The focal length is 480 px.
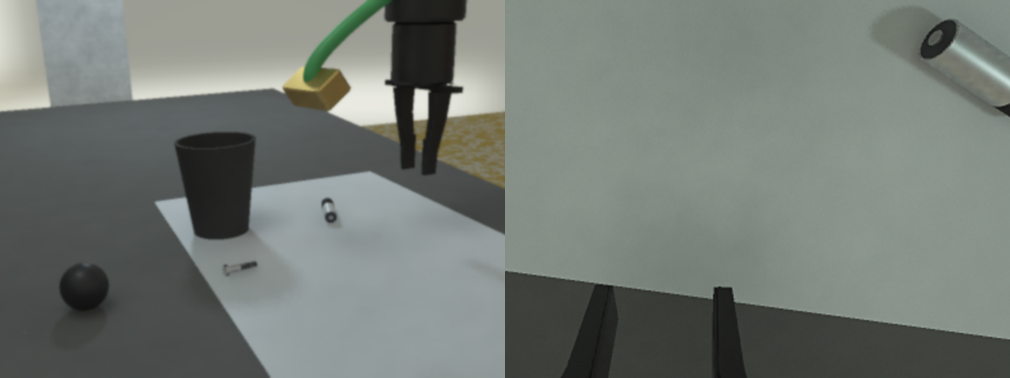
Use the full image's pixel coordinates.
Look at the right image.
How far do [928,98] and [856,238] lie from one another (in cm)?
6.6

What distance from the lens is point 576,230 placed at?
7.68 inches

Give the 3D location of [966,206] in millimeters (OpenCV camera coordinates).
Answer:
(82, 6, 201)

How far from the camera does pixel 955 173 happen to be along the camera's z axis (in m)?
0.190

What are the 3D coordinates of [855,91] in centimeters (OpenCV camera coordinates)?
(3.3, -3.3, 16.6)

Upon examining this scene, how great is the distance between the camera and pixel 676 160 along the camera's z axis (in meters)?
0.177

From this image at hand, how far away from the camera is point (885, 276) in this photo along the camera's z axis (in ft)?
0.736

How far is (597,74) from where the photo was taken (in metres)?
0.153

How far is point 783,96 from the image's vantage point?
0.164 meters

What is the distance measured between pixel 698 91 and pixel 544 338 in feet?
0.541

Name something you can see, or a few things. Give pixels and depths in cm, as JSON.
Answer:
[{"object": "battery", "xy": [993, 76], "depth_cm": 15.0}]

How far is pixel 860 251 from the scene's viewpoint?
0.214 m

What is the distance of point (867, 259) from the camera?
0.217 m
